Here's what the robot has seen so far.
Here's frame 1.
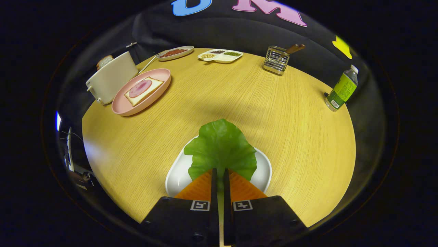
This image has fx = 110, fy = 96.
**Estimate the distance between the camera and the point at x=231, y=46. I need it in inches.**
about 17.2 inches

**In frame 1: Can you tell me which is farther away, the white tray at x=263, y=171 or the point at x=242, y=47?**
the point at x=242, y=47

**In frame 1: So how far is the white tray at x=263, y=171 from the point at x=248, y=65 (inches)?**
about 14.8 inches

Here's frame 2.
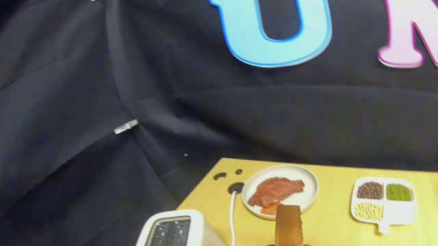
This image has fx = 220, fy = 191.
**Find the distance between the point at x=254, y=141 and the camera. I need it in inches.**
about 29.1 inches

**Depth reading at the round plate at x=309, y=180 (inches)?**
about 21.0 inches

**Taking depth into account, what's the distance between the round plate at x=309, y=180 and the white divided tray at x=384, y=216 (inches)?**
about 9.1 inches

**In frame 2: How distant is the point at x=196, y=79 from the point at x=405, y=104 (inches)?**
about 24.3 inches

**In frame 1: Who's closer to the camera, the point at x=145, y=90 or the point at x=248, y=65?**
the point at x=145, y=90

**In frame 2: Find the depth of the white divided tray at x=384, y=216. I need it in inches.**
about 13.0 inches

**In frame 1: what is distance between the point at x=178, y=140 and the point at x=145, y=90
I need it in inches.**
about 7.8 inches

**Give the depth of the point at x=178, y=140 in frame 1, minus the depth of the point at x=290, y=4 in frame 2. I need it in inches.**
-10.6 inches

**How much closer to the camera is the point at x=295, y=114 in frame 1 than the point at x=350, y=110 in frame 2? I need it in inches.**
11.5 inches

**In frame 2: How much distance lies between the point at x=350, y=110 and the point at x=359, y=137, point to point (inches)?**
about 3.7 inches

